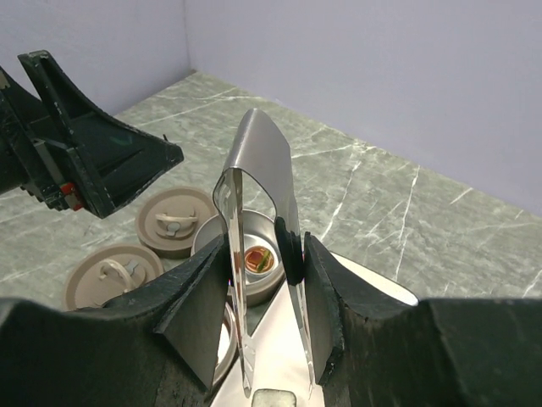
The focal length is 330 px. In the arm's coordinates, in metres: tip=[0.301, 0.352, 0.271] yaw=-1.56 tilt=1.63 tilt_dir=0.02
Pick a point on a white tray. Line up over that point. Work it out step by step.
White tray: at (281, 369)
Going straight down, the gripper lands at: (265, 242)
Error right in the picture ≈ 0.016 m
Error up in the picture ≈ 0.016 m (measured in the arm's xy plane; from this camera angle, the point appears below the landing spot)
Picture right, in the arm's axes = (cos(yaw), sin(yaw)) = (cos(-1.56), sin(-1.56)) = (0.011, -1.000)
Picture up, in the arm's axes = (-sin(yaw), cos(yaw)) = (1.000, 0.011)
Move = error right × picture right + error up × picture up = 0.016 × (0.011, -1.000) + 0.016 × (1.000, 0.011) = (0.016, -0.016) m
Target = tip + move = (0.301, 0.352) + (0.016, -0.016) = (0.317, 0.336) m
Distance to move = √(0.016² + (-0.016)²) = 0.023 m
Lined up before the move (within 0.02 m)? 0.023 ≥ 0.02, so no
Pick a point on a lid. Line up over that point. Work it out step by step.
Lid: at (117, 269)
Going straight down, the gripper lands at: (265, 242)
Error right in the picture ≈ -0.171 m
Error up in the picture ≈ 0.110 m (measured in the arm's xy plane; from this camera angle, the point appears below the landing spot)
Picture right, in the arm's axes = (cos(yaw), sin(yaw)) = (cos(-1.56), sin(-1.56)) = (0.011, -1.000)
Picture up, in the arm's axes = (-sin(yaw), cos(yaw)) = (1.000, 0.011)
Move = error right × picture right + error up × picture up = -0.171 × (0.011, -1.000) + 0.110 × (1.000, 0.011) = (0.108, 0.172) m
Target = tip + move = (0.301, 0.352) + (0.108, 0.172) = (0.409, 0.524) m
Distance to move = √(0.108² + 0.172²) = 0.203 m
Lined up before the move (within 0.02 m)? 0.203 ≥ 0.02, so no
